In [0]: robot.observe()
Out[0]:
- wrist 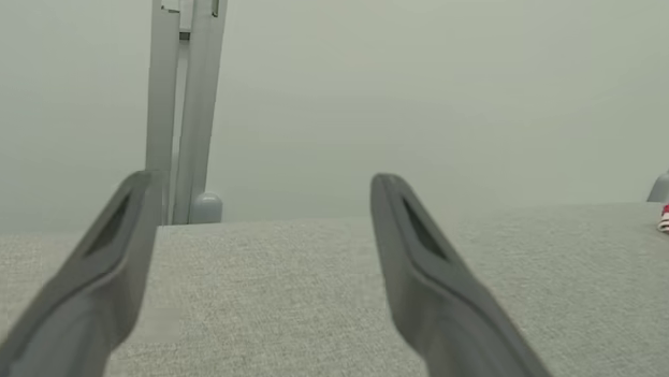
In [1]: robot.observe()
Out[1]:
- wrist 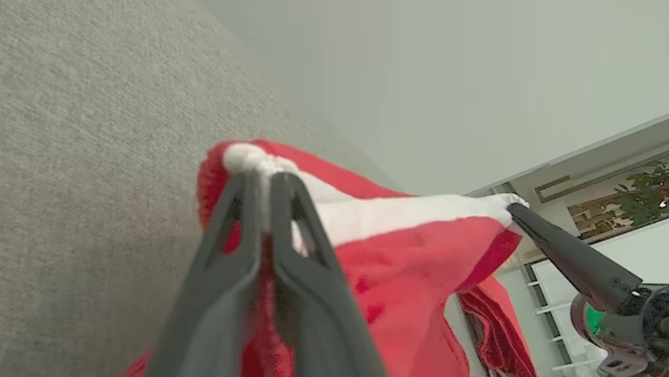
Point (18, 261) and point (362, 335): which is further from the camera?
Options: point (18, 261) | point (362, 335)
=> point (18, 261)
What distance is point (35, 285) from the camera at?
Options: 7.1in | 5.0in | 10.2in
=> 5.0in
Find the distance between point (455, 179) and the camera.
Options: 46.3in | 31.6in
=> 46.3in
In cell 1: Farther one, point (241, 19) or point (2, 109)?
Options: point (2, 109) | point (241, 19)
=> point (241, 19)
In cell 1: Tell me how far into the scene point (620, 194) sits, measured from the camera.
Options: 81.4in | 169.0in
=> 169.0in
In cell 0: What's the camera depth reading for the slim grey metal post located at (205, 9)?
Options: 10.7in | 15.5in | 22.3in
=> 22.3in
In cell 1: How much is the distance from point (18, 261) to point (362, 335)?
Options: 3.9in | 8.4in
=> 3.9in
